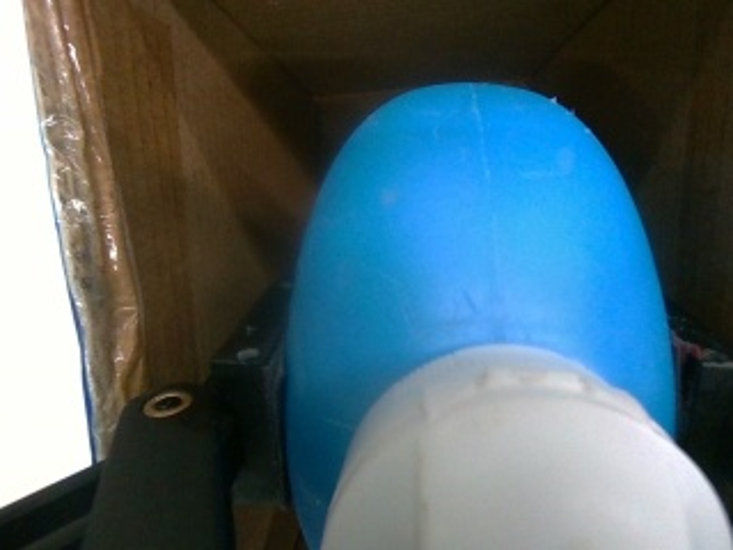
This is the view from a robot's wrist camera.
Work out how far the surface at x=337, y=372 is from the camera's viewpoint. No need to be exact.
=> The depth is 7cm.
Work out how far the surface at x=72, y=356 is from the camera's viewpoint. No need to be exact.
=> The depth is 27cm.
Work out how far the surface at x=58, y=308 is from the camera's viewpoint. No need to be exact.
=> The depth is 26cm.
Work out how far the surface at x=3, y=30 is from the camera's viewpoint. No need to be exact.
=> The depth is 24cm.
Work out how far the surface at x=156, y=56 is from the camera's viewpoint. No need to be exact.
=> The depth is 8cm.
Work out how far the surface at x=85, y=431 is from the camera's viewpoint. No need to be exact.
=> The depth is 28cm.
